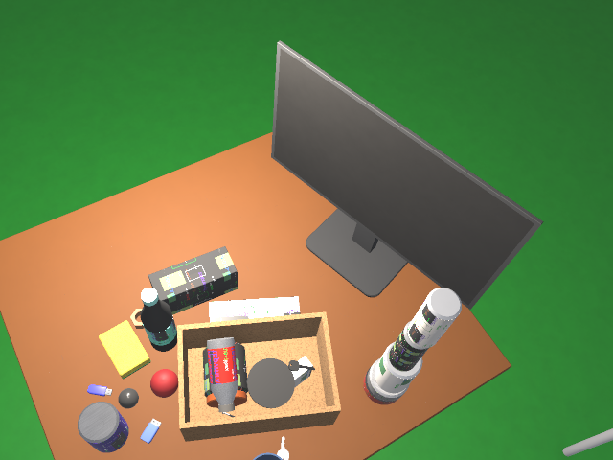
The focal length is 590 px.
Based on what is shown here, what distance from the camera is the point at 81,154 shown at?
240.4 centimetres

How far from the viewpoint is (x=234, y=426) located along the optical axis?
112.1 cm

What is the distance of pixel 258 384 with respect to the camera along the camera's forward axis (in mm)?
1154

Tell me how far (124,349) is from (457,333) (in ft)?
2.400

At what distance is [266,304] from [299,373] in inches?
7.11

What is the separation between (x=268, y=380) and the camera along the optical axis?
45.81 inches

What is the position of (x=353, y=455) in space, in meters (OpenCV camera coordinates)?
(0.096, 0.455, 1.193)

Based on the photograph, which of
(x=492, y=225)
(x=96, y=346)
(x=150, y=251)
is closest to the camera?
(x=492, y=225)

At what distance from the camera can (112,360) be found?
4.002ft

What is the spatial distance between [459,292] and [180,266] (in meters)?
0.595

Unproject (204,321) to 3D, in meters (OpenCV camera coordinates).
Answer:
(-0.226, 0.202, 1.309)

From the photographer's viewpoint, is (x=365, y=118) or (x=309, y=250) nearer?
(x=365, y=118)

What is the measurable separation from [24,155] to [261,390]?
172.4cm

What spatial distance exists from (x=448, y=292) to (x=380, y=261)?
0.519 meters

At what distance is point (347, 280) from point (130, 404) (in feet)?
1.777

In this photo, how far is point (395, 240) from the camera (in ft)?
4.213

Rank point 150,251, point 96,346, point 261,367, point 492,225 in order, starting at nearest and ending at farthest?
point 492,225
point 261,367
point 96,346
point 150,251

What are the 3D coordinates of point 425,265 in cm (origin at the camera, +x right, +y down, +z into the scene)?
(25.6, 7.7, 126.8)

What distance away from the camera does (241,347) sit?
121.5cm

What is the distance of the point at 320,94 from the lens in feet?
3.700

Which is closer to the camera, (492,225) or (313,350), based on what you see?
(492,225)

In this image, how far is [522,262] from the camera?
2.324 meters

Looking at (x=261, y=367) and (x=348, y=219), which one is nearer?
(x=261, y=367)
